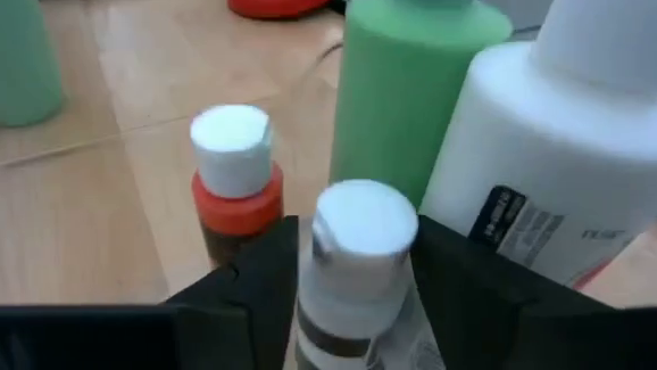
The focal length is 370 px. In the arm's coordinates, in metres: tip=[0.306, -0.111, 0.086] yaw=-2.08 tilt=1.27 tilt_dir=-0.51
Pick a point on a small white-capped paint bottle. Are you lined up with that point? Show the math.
Small white-capped paint bottle: pixel (363, 233)
Where the gripper would land if it went straight down: (353, 230)
Offset right in the picture ≈ 0.000 m
Offset up in the picture ≈ -0.013 m
Picture right, in the arm's axes = (cos(yaw), sin(yaw)) = (cos(-2.08), sin(-2.08)) = (-0.487, -0.873)
Picture up, in the arm's axes = (-sin(yaw), cos(yaw)) = (0.873, -0.487)
Move = offset right × picture right + offset up × picture up = 0.000 × (-0.487, -0.873) + (-0.013) × (0.873, -0.487) = (-0.011, 0.006) m
Goal = tip + move = (0.306, -0.111) + (-0.011, 0.006) = (0.295, -0.105) m
Distance to move = √((-0.011)² + 0.006²) = 0.013 m
Lined up (within 0.02 m)? 0.013 < 0.02, so yes
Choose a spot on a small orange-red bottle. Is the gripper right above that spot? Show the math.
Small orange-red bottle: pixel (234, 182)
Where the gripper would land if it went straight down: (353, 230)
Offset right in the picture ≈ -0.036 m
Offset up in the picture ≈ 0.012 m
Picture right, in the arm's axes = (cos(yaw), sin(yaw)) = (cos(-2.08), sin(-2.08)) = (-0.487, -0.873)
Picture up, in the arm's axes = (-sin(yaw), cos(yaw)) = (0.873, -0.487)
Move = offset right × picture right + offset up × picture up = -0.036 × (-0.487, -0.873) + 0.012 × (0.873, -0.487) = (0.028, 0.026) m
Goal = tip + move = (0.306, -0.111) + (0.028, 0.026) = (0.334, -0.085) m
Distance to move = √(0.028² + 0.026²) = 0.038 m
Lined up (within 0.02 m)? 0.038 ≥ 0.02, so no
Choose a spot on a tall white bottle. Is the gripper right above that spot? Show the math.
Tall white bottle: pixel (572, 147)
Where the gripper would land if it went straight down: (353, 230)
Offset right in the picture ≈ 0.035 m
Offset up in the picture ≈ -0.019 m (as if seen from straight overhead; perspective puts the point's pixel above the landing spot)
Picture right, in the arm's axes = (cos(yaw), sin(yaw)) = (cos(-2.08), sin(-2.08)) = (-0.487, -0.873)
Picture up, in the arm's axes = (-sin(yaw), cos(yaw)) = (0.873, -0.487)
Move = offset right × picture right + offset up × picture up = 0.035 × (-0.487, -0.873) + (-0.019) × (0.873, -0.487) = (-0.034, -0.021) m
Goal = tip + move = (0.306, -0.111) + (-0.034, -0.021) = (0.272, -0.132) m
Distance to move = √((-0.034)² + (-0.021)²) = 0.040 m
Lined up (within 0.02 m)? 0.040 ≥ 0.02, so no
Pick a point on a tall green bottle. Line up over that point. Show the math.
Tall green bottle: pixel (409, 85)
Where the gripper would land if it went straight down: (353, 230)
Offset right in the picture ≈ 0.014 m
Offset up in the picture ≈ 0.018 m
Picture right, in the arm's axes = (cos(yaw), sin(yaw)) = (cos(-2.08), sin(-2.08)) = (-0.487, -0.873)
Picture up, in the arm's axes = (-sin(yaw), cos(yaw)) = (0.873, -0.487)
Move = offset right × picture right + offset up × picture up = 0.014 × (-0.487, -0.873) + 0.018 × (0.873, -0.487) = (0.009, -0.021) m
Goal = tip + move = (0.306, -0.111) + (0.009, -0.021) = (0.315, -0.132) m
Distance to move = √(0.009² + (-0.021)²) = 0.023 m
Lined up already (within 0.02 m)? 0.023 ≥ 0.02, so no
